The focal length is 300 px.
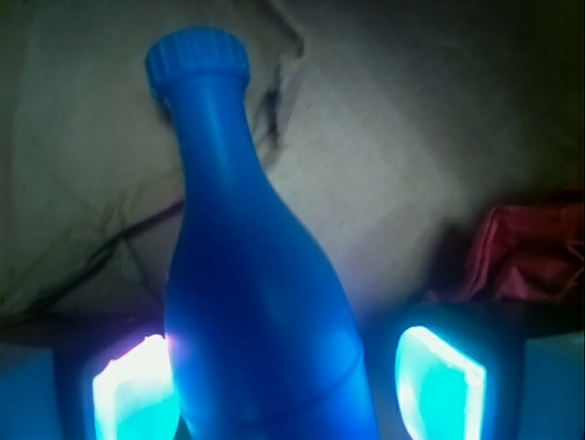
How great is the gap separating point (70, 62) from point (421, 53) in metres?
0.089

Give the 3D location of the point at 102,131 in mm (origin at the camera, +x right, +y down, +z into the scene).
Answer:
(-42, -22, 70)

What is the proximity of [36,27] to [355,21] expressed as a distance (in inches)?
3.10

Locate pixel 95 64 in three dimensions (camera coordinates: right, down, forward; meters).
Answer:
(-0.044, -0.038, 0.068)

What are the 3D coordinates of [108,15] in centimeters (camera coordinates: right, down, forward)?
(-4.1, -5.1, 6.8)

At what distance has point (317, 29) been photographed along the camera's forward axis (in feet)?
0.238

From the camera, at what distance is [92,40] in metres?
0.068

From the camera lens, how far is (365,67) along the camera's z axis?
0.076 m

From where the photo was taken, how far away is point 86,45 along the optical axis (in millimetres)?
68

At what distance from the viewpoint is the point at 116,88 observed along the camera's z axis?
7.0 centimetres

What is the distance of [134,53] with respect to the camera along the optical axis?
7.0 cm

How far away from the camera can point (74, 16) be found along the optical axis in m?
0.066

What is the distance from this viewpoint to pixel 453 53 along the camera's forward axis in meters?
0.080

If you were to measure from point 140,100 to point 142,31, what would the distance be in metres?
0.017

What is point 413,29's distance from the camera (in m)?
0.077

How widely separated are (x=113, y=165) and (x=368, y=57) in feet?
0.227
